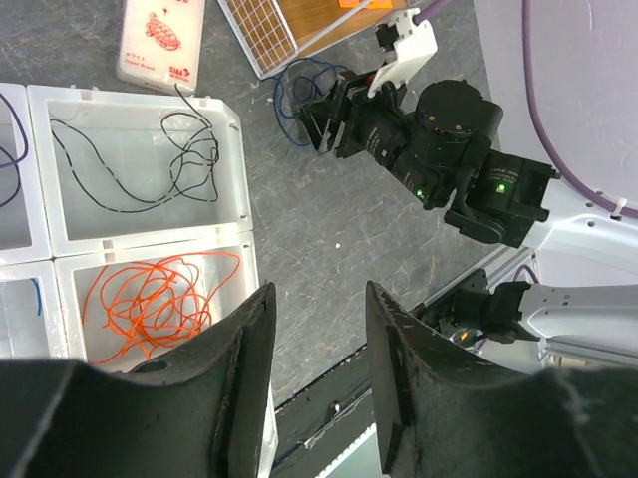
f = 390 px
Query: Need the left-right offset of the white divided tray seen at (118, 121) wrt the fingertips. Don't use digits.
Result: One hundred seventy-eight millimetres left
Query: What is the depth gap between the gripper fingertips and the white divided tray seen at (118, 121), along the approach direction only? Don't use digits.
Result: Two hundred eighteen millimetres
